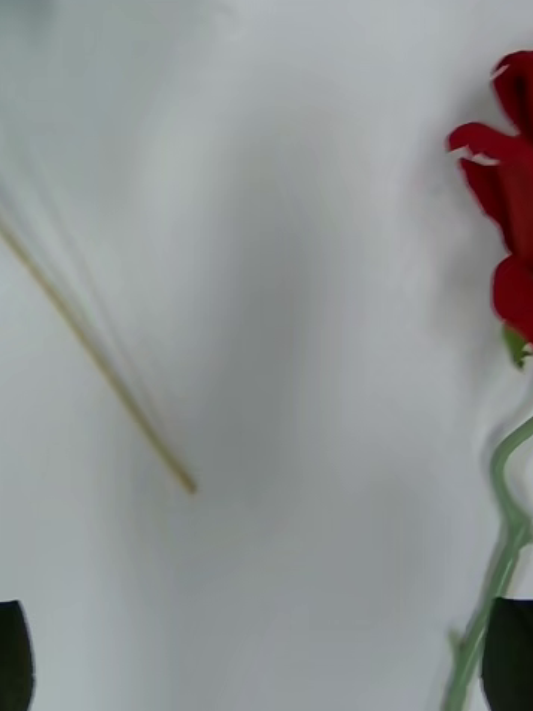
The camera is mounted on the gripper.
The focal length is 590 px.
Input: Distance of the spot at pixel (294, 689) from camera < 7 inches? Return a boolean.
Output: false
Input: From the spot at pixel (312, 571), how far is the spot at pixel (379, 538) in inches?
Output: roughly 1.3 inches
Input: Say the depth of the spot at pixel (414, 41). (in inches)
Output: roughly 6.4 inches
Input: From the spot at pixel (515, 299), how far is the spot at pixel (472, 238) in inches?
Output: roughly 2.1 inches
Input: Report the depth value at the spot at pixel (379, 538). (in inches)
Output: roughly 8.5 inches
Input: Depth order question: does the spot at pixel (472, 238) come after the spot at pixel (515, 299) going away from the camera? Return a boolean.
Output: true
